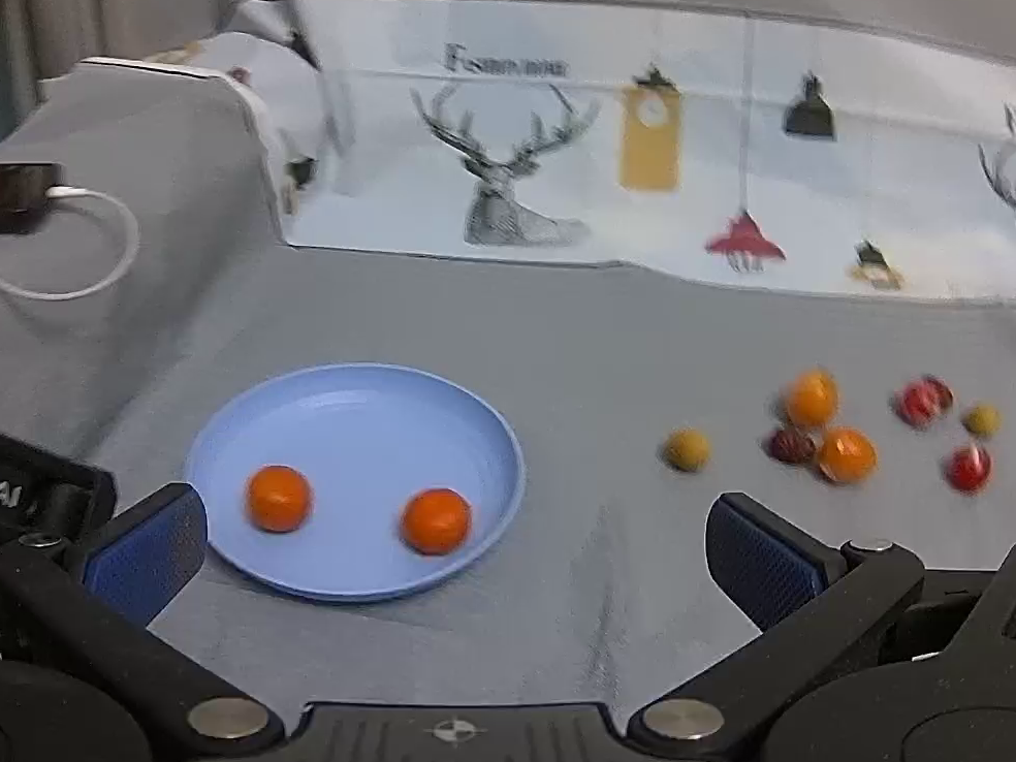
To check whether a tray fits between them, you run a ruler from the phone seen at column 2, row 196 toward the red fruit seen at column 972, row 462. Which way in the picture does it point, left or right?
right

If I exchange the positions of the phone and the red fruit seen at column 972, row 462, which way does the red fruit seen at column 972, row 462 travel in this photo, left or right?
left

